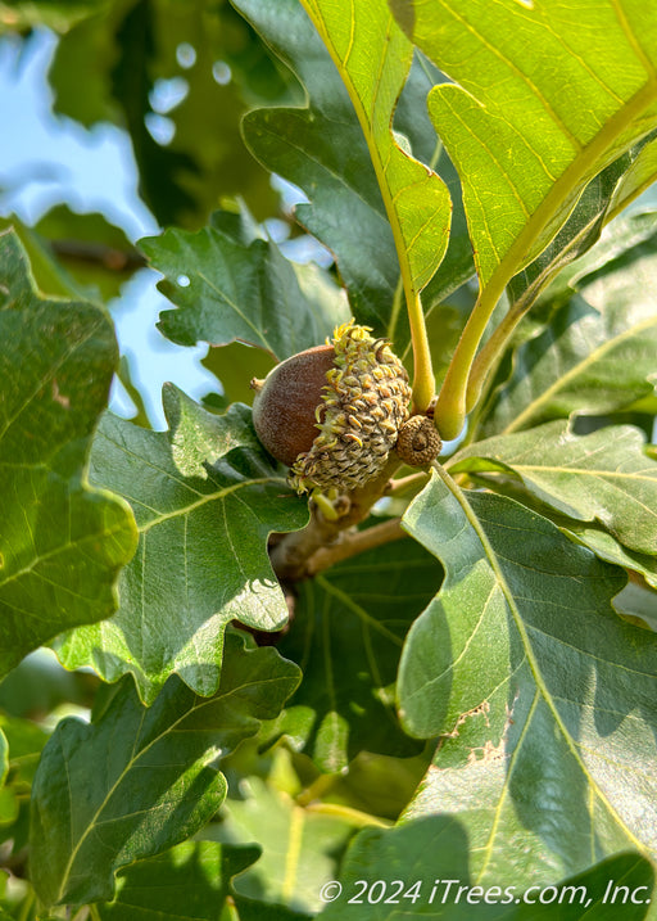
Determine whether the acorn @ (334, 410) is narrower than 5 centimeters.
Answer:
Yep.
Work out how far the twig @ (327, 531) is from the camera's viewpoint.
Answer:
19.6 centimeters.
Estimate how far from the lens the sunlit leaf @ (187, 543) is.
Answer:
16.5 centimeters.
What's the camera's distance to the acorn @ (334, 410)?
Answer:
17.6 centimeters.
